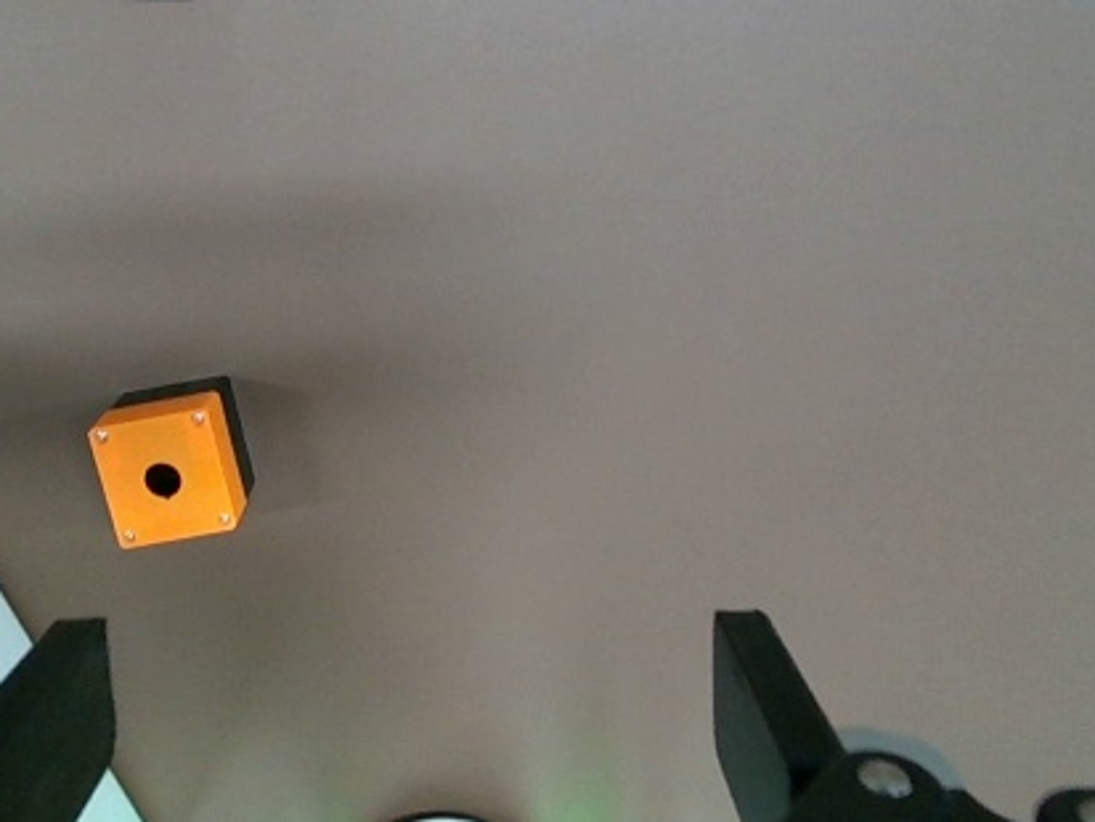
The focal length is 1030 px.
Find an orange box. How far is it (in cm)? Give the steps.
Pixel: (171, 454)
Opposite edges: (154, 390), (190, 536)
Size in the image = √((190 − 154)² + (536 − 390)²) = 150 px
Actual size ≈ 9.3 cm
Distance = focal length × actual size ÷ size in the image = 1030 × 9.3 ÷ 150 = 63.9 cm
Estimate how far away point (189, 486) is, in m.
0.610
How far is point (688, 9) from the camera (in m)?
0.619
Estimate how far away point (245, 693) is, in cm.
71.2
